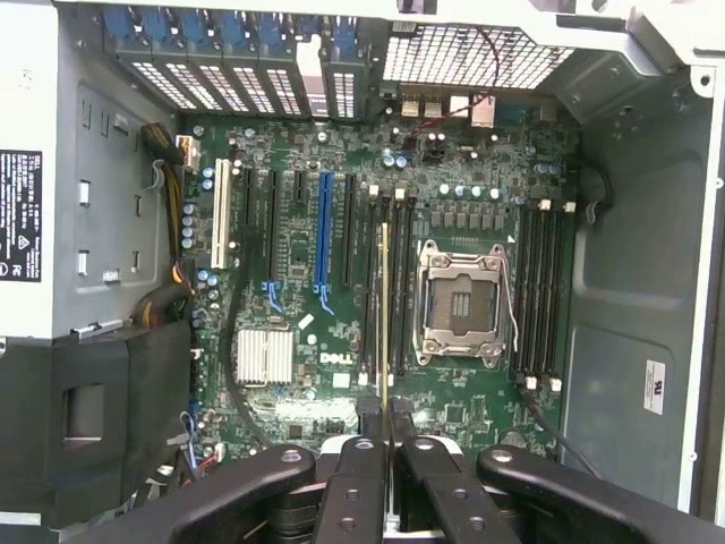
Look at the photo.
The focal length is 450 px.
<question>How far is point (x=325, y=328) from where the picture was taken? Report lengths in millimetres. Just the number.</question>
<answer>368</answer>
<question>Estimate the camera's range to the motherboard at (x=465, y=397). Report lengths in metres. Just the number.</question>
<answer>0.373</answer>
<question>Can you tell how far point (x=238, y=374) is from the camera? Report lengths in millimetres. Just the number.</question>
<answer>363</answer>
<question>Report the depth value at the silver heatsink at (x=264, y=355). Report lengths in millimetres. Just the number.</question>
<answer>363</answer>
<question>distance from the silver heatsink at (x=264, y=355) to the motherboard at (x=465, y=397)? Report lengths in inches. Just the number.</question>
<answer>6.7</answer>
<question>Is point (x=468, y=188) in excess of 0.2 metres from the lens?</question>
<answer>Yes.</answer>
